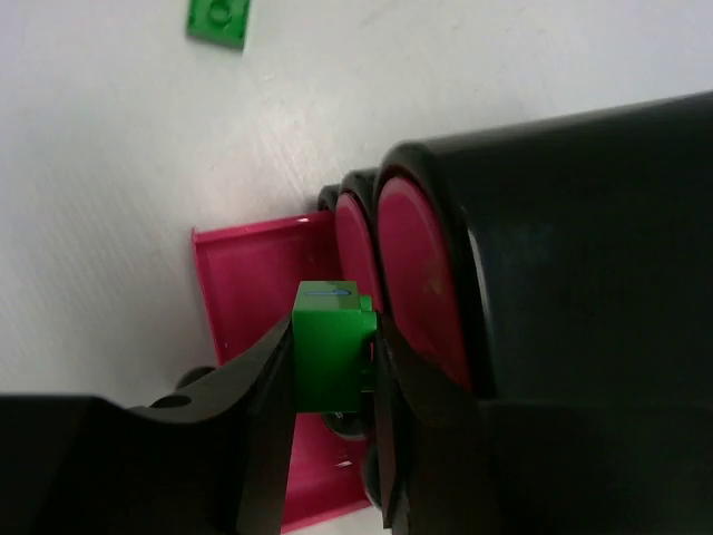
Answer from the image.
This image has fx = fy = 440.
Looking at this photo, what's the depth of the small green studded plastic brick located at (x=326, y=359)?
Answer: ~121 millimeters.
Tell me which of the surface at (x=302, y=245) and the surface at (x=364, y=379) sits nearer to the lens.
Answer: The surface at (x=364, y=379).
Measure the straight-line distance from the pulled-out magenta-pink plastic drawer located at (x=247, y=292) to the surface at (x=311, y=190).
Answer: ~74 millimeters.
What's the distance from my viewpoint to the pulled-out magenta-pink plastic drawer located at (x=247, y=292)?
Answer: ~260 millimeters.
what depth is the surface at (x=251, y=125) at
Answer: ~259 millimeters.
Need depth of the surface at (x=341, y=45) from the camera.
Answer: ~268 millimeters.
